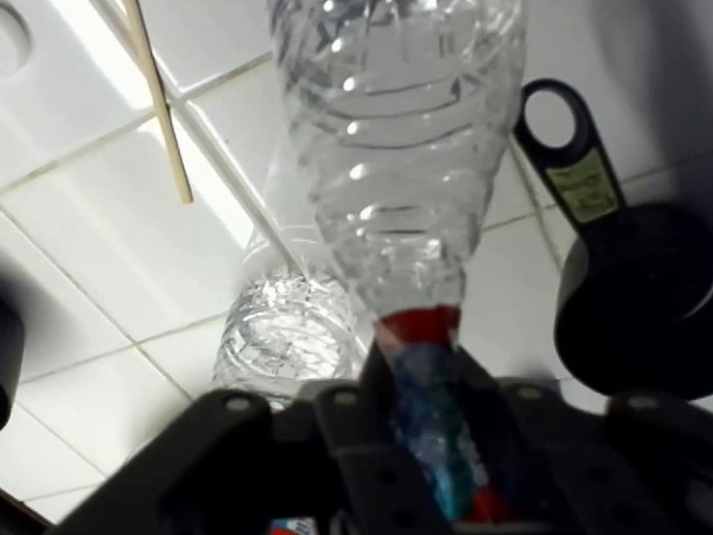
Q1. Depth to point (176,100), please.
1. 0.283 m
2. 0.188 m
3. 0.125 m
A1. 1.

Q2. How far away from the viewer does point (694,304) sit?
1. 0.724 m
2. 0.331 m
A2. 2.

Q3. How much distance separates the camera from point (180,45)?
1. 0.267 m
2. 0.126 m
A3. 1.

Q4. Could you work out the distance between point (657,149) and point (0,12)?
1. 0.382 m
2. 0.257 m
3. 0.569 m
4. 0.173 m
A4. 2.

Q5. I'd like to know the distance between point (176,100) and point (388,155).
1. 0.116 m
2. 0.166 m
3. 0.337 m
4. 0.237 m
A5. 2.

